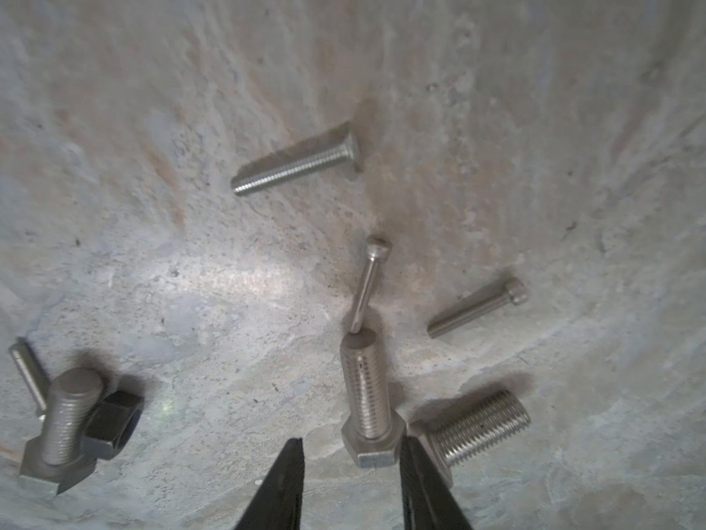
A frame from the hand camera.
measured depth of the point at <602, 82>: 8 centimetres
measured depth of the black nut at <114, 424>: 11 centimetres
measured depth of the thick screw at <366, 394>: 11 centimetres
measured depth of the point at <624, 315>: 11 centimetres
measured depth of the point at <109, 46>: 7 centimetres
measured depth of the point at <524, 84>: 8 centimetres
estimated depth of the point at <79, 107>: 8 centimetres
